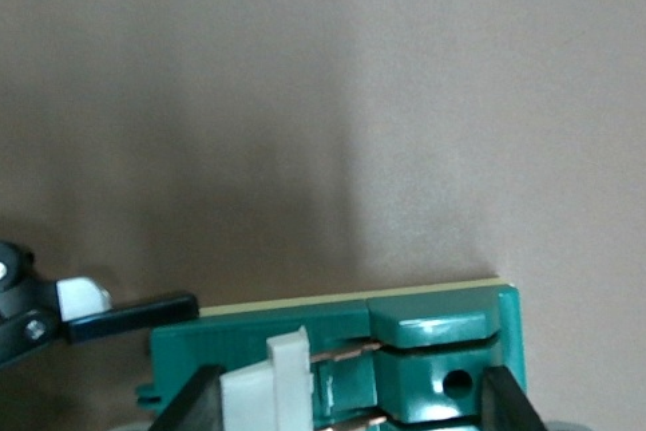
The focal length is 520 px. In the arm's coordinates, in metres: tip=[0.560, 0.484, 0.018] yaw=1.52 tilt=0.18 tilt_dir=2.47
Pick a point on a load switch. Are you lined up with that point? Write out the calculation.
Load switch: pixel (438, 382)
Where the gripper would land: (353, 391)
Gap right in the picture ≈ 0.024 m
Gap up in the picture ≈ 0.007 m
Picture right, in the arm's axes = (cos(yaw), sin(yaw)) = (cos(1.52), sin(1.52)) = (0.051, 0.999)
Picture up, in the arm's axes = (-sin(yaw), cos(yaw)) = (-0.999, 0.051)
Move = gap right * picture right + gap up * picture up = 0.024 * (0.051, 0.999) + 0.007 * (-0.999, 0.051) = (-0.006, 0.024) m
New position = tip + move = (0.560, 0.484) + (-0.006, 0.024) = (0.554, 0.508) m
Length of the move = sqrt((-0.006)^2 + 0.024^2) = 0.025 m
Lined up (within 0.02 m)? 0.025 >= 0.02, so no
